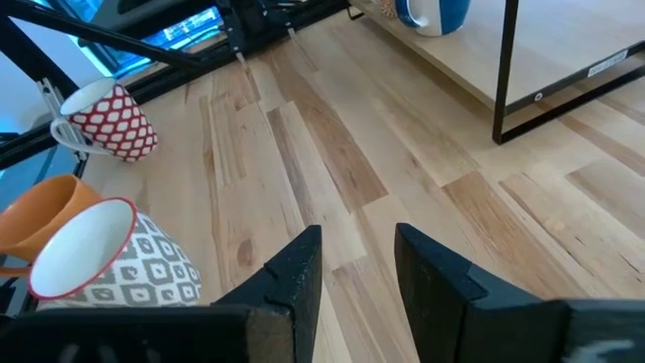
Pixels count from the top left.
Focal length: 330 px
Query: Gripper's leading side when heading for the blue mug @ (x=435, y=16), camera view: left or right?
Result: Right
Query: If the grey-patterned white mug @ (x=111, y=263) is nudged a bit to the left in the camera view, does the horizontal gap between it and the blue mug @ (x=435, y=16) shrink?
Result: No
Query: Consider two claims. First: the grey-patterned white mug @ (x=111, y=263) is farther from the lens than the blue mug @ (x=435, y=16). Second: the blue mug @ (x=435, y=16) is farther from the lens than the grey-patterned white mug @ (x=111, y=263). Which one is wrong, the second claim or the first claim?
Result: The first claim
